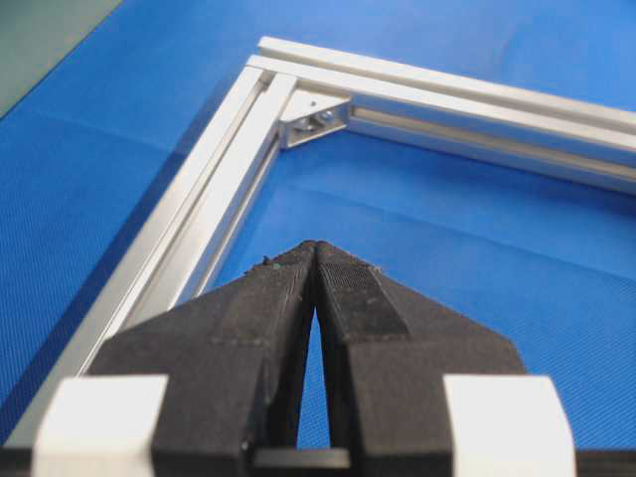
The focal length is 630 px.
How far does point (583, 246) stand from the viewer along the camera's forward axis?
0.975 ft

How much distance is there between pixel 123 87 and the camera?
1.196ft

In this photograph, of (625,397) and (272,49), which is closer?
(625,397)

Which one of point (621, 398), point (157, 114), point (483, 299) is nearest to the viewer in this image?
point (621, 398)

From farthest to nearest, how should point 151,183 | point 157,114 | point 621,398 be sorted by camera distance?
point 157,114
point 151,183
point 621,398

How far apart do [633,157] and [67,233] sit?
0.900ft

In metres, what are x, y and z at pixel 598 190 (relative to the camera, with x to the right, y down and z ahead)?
(0.149, -0.023, 0.322)

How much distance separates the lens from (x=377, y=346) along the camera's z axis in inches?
2.97

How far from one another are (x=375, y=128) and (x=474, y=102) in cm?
5.3

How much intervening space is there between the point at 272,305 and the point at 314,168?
0.774ft

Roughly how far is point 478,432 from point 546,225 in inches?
10.34

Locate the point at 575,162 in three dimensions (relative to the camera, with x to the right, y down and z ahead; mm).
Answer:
(137, -37, 320)

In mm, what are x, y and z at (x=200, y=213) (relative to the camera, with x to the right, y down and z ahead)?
(-46, -9, 272)

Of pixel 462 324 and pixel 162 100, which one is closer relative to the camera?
pixel 462 324

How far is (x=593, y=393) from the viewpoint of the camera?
0.248 m

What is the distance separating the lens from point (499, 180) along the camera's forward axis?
324 millimetres

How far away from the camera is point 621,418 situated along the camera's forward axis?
242mm

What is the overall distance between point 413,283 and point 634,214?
4.89 inches

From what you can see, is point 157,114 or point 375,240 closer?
point 375,240

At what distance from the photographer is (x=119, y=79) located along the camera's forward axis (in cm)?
37.0

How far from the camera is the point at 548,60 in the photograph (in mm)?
396

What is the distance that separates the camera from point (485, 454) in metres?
0.062
